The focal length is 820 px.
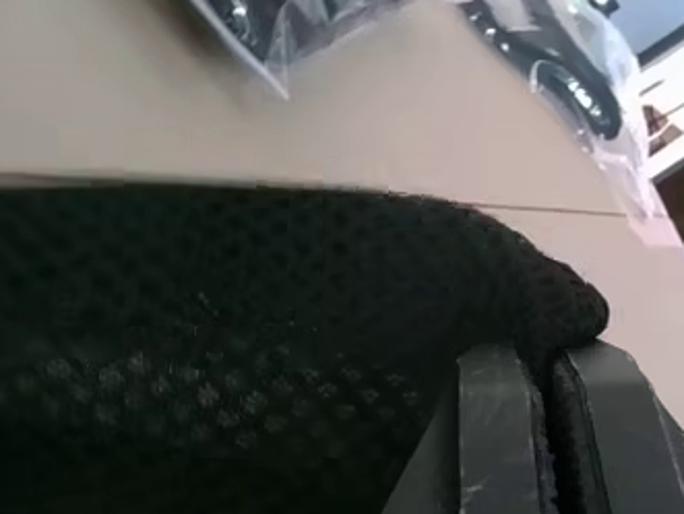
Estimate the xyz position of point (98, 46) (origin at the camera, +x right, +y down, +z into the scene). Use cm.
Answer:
(-7.0, -6.1, 25.2)

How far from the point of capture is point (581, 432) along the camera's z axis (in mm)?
71

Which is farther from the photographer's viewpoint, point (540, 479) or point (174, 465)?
point (174, 465)

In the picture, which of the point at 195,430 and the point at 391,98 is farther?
the point at 391,98

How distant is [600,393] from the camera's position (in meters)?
0.07

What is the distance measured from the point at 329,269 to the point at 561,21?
17.96 inches

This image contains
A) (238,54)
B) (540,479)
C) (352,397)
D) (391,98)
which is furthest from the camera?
(391,98)

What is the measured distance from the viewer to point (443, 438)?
74 millimetres

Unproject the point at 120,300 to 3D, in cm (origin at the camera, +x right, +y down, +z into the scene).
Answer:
(-3.1, 0.6, 12.1)

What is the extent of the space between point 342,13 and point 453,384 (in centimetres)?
23.0

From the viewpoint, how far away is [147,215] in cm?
12.5

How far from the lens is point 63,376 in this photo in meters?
0.12

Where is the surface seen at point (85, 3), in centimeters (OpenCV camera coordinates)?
(-7.5, -7.5, 25.6)

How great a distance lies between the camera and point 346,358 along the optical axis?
0.11m

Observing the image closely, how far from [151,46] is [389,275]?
7.23 inches

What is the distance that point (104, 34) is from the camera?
0.26 metres

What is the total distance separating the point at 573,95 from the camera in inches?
20.04

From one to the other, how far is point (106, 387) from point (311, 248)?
1.35 inches

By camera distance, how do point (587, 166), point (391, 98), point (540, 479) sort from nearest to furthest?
point (540, 479), point (391, 98), point (587, 166)

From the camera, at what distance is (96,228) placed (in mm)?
125

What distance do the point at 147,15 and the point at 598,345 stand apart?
22.1 cm

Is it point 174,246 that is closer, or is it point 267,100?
point 174,246

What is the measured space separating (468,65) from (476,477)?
0.39 metres
